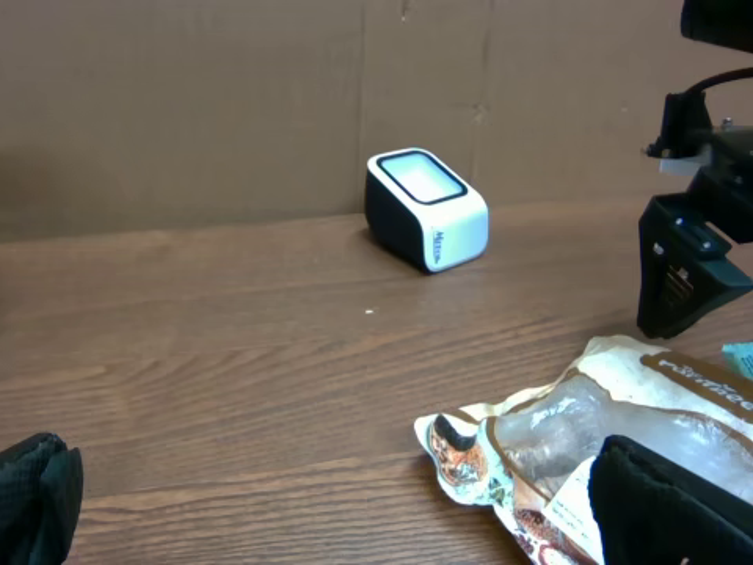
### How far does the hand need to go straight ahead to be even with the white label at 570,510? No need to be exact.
10 cm

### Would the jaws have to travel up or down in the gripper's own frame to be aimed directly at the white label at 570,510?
Down

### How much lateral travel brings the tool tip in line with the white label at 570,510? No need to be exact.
Right 12 cm

